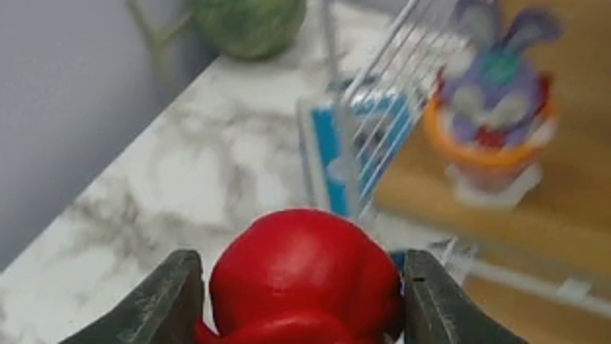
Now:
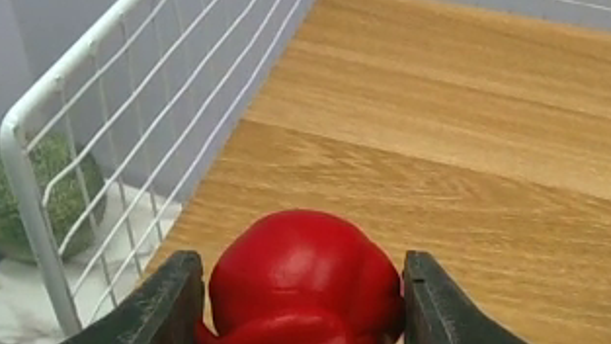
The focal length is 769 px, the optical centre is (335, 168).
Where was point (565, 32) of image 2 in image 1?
out of view
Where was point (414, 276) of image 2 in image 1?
on the gripper
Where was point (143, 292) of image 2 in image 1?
on the gripper
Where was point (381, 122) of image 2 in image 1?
out of view
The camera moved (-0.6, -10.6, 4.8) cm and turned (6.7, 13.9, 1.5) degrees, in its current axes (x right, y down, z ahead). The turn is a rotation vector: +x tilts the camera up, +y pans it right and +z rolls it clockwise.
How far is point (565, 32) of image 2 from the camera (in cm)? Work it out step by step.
In image 1: out of view, so can't triangulate
Depth by eye ≈ 28.5 cm
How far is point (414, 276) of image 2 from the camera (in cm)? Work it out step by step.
In image 1: it moves with the camera, so can't triangulate
Depth by eye ≈ 12.7 cm
